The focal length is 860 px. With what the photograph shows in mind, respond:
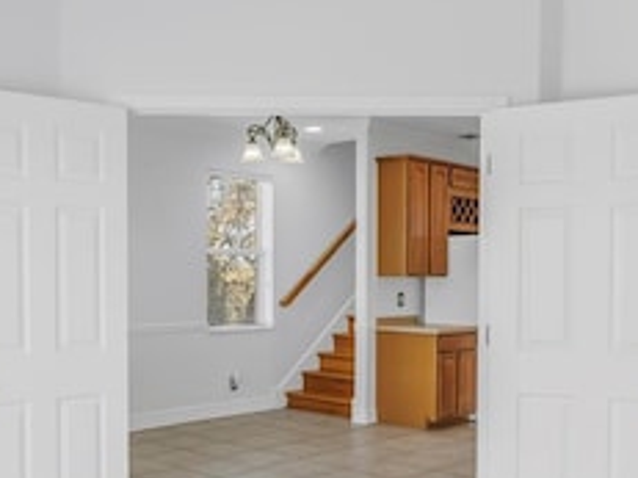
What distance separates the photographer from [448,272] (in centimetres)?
857

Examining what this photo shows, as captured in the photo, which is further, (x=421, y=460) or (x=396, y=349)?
(x=396, y=349)

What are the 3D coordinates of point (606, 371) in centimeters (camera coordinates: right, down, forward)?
(113, 55, 367)

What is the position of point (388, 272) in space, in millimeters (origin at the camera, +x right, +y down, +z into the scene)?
(579, 318, 7979)

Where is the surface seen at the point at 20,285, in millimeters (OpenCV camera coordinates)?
(-1186, 185, 3282)

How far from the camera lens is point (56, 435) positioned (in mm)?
3366

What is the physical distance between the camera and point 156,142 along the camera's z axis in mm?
7360

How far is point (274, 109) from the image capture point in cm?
383

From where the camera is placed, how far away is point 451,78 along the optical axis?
3.90 meters

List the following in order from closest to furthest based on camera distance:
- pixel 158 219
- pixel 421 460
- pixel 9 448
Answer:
pixel 9 448
pixel 421 460
pixel 158 219

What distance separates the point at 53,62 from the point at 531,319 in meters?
2.29

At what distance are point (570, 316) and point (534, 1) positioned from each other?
4.42 ft

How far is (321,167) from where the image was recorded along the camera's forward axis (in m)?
9.06

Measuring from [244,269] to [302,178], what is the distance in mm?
1181

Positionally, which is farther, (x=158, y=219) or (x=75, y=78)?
(x=158, y=219)

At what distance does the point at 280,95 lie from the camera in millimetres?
3773

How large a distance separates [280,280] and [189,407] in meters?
1.64

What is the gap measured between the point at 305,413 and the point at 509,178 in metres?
4.80

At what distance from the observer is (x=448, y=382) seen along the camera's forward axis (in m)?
7.72

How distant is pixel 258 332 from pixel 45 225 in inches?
198

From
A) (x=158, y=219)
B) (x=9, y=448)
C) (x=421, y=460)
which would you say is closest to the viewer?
(x=9, y=448)

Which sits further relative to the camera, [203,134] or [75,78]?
[203,134]

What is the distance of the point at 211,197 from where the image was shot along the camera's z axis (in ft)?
26.2
